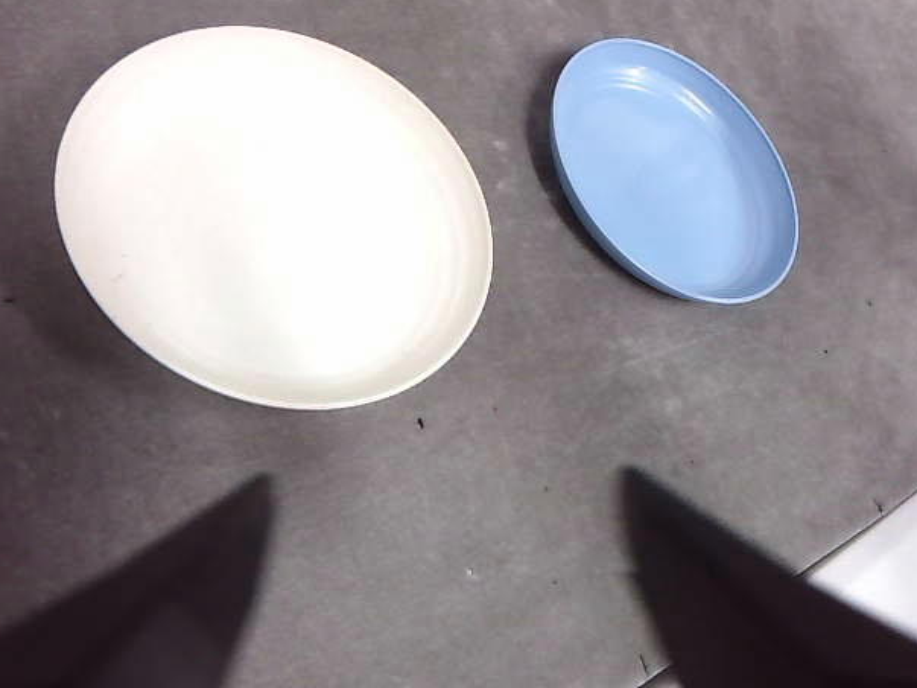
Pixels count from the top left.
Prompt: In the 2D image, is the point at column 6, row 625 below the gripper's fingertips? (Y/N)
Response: Y

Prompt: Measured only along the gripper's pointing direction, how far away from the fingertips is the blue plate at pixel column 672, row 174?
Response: 0.385m

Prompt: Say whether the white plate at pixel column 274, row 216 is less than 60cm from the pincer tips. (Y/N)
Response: Y

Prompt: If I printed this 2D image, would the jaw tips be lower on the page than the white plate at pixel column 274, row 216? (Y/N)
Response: Y

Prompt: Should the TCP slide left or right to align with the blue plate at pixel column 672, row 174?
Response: right

